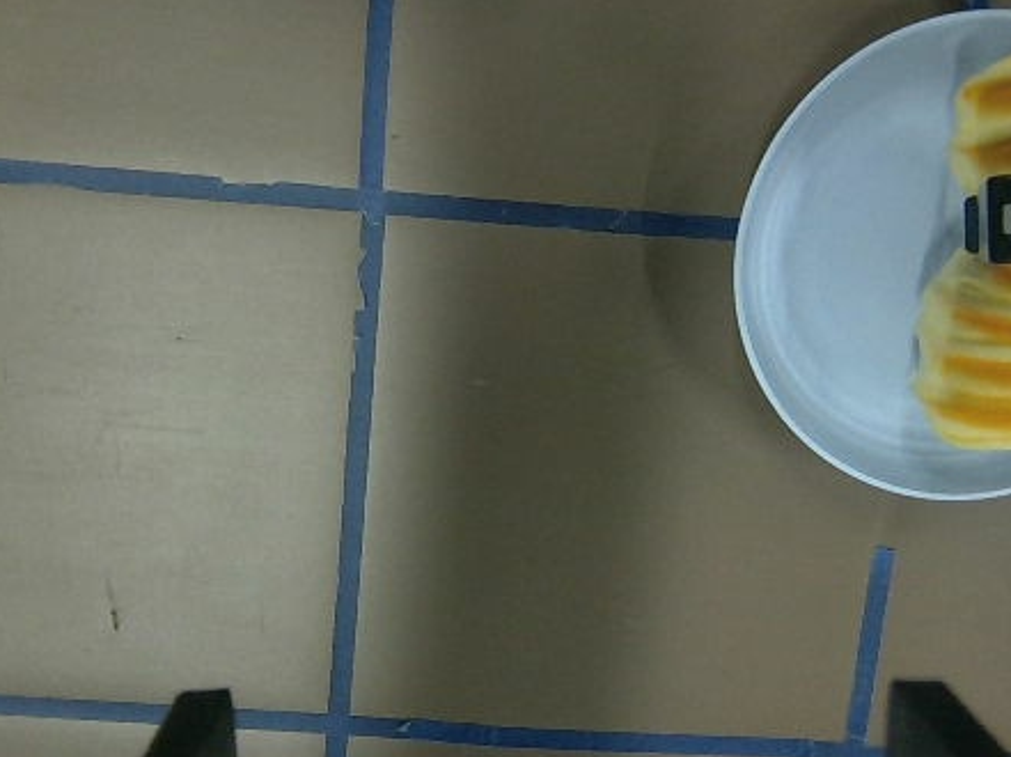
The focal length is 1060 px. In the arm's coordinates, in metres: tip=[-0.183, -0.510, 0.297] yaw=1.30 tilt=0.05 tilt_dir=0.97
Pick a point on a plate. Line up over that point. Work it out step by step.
Plate: at (849, 219)
Where the gripper would land: (473, 368)
Error right in the image ≈ 0.161 m
Error up in the image ≈ 0.061 m
Image right, in the arm's axes = (cos(yaw), sin(yaw)) = (cos(1.30), sin(1.30)) = (0.267, 0.964)
Image up, in the arm's axes = (-sin(yaw), cos(yaw)) = (-0.964, 0.267)
Move = error right × image right + error up × image up = 0.161 × (0.267, 0.964) + 0.061 × (-0.964, 0.267) = (-0.016, 0.171) m
Target = tip + move = (-0.183, -0.510) + (-0.016, 0.171) = (-0.199, -0.339) m
Distance to move = √((-0.016)² + 0.171²) = 0.172 m
Lined up before moving (within 0.02 m)? 0.172 ≥ 0.02, so no
